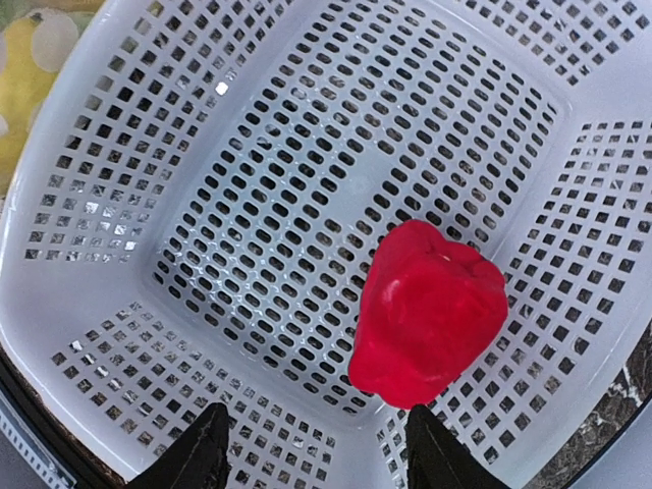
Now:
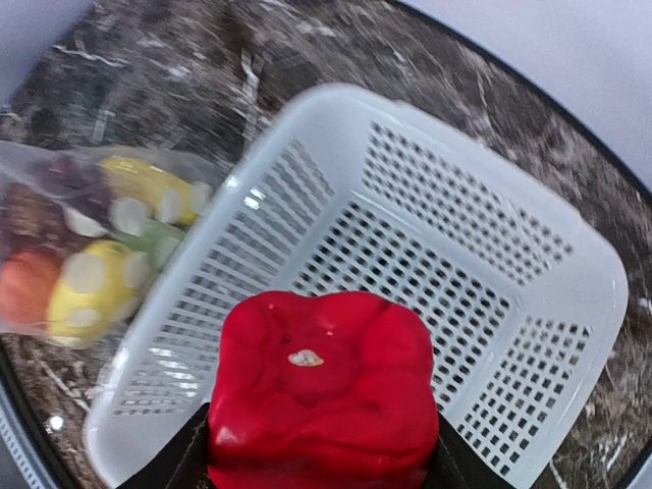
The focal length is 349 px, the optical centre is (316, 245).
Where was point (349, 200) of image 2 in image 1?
out of view
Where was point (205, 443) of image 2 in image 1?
on the gripper
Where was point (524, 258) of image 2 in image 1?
[582, 37]
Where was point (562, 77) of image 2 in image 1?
out of view
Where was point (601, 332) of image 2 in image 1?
out of view
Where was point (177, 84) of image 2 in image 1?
out of view
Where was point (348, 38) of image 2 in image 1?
out of view
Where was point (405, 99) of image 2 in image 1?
out of view
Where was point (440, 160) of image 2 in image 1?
out of view
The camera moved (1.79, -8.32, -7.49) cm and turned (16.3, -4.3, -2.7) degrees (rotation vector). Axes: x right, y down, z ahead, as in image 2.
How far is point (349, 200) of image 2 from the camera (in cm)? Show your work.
Match in image 1: out of view, so can't triangulate
Estimated depth ≈ 30.9 cm
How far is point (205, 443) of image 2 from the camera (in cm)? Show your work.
Match in image 1: it moves with the camera, so can't triangulate
Estimated depth ≈ 7.7 cm
